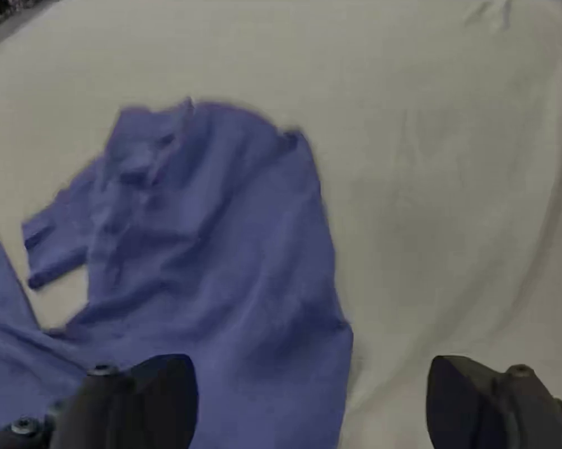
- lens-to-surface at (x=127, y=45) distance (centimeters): 45
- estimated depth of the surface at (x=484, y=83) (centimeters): 29
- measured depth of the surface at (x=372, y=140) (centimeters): 25
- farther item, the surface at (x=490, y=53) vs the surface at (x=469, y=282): surface at (x=490, y=53)
